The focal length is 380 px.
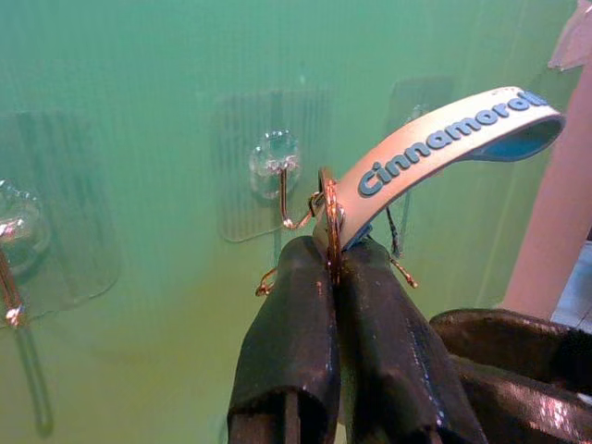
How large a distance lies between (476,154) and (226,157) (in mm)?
86

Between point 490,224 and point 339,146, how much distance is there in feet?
0.750

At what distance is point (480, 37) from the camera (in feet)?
0.692

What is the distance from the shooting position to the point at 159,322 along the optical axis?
14.6cm

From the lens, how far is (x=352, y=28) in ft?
0.501

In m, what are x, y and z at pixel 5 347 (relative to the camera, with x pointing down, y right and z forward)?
(0.038, -0.091, 0.114)

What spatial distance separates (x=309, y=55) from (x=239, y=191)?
0.195 feet

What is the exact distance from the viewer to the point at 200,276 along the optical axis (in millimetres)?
151

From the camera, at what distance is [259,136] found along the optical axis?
145 mm

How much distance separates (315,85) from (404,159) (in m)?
0.083

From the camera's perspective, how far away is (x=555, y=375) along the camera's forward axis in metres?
0.150

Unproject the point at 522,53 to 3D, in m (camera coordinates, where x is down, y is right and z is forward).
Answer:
(-0.114, 0.149, 0.249)

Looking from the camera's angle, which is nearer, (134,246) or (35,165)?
(35,165)

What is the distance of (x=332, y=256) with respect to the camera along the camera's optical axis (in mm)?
85

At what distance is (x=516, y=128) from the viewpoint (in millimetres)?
81

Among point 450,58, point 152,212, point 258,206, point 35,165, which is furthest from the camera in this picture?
point 450,58

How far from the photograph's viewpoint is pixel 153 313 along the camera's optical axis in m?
0.143

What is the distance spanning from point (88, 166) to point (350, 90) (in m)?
0.110

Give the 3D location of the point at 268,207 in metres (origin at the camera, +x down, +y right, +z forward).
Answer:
(-0.007, -0.014, 0.161)

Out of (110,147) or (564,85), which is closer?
(110,147)

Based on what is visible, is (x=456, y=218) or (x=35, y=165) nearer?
(x=35, y=165)

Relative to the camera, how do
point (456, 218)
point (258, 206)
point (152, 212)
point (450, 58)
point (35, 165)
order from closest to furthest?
point (35, 165) < point (152, 212) < point (258, 206) < point (450, 58) < point (456, 218)

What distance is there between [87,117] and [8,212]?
34 mm
